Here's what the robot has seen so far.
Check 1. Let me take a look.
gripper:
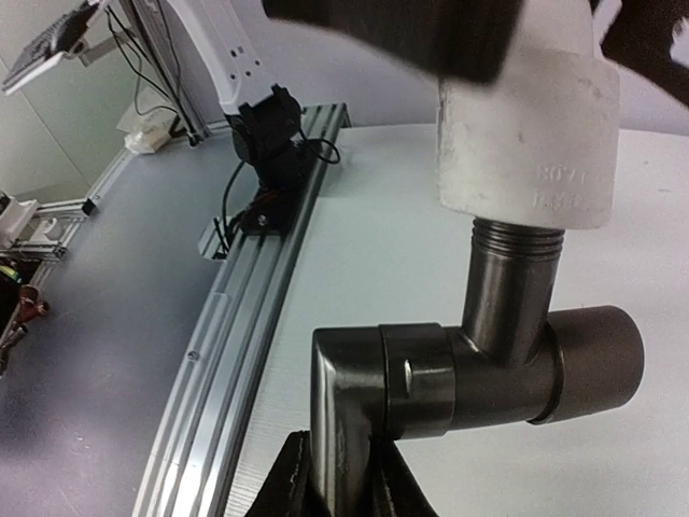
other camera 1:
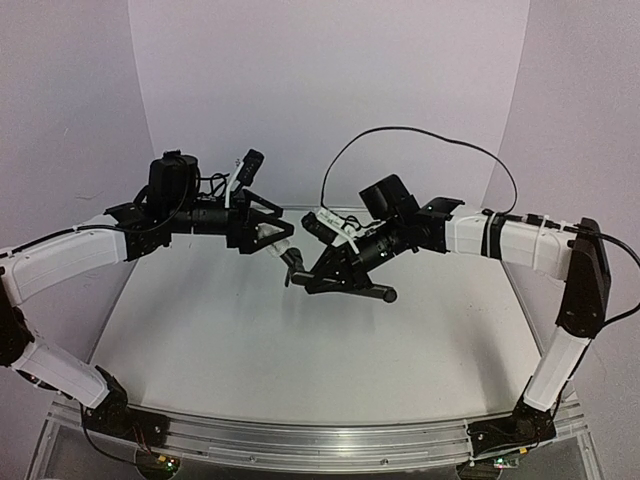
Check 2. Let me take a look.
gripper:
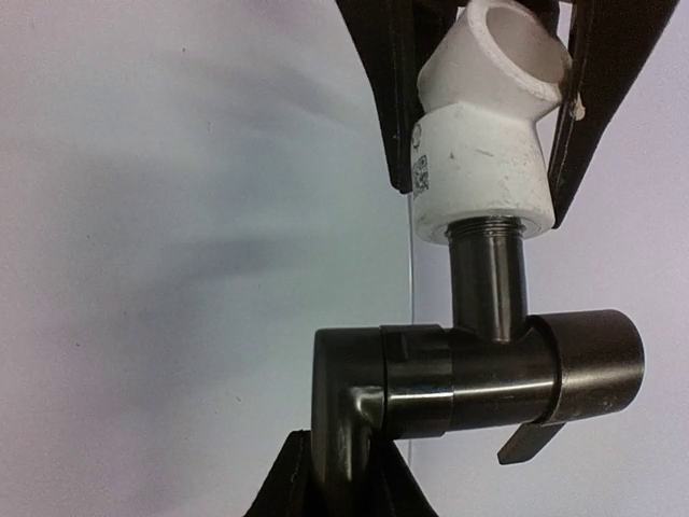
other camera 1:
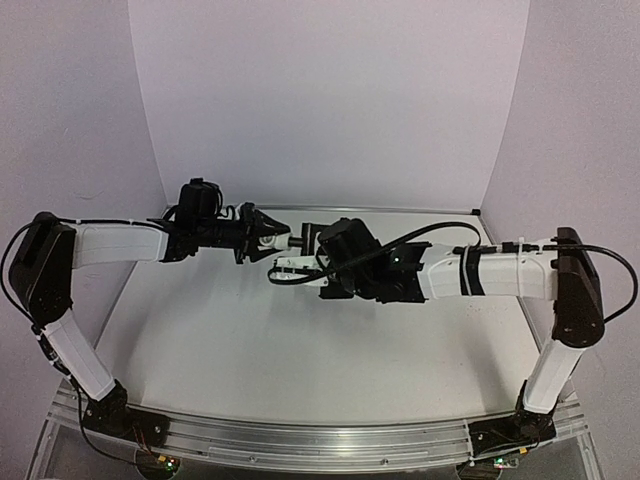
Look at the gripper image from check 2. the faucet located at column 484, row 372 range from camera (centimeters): 7.2
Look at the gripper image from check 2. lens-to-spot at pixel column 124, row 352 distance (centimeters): 20.6
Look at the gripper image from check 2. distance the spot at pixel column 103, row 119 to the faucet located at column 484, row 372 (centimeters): 24.6
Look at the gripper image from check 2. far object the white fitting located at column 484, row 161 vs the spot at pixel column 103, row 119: spot at pixel column 103, row 119
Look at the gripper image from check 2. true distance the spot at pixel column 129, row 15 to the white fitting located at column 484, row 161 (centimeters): 26.7
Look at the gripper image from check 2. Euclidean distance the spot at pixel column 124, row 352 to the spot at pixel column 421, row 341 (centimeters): 20.5
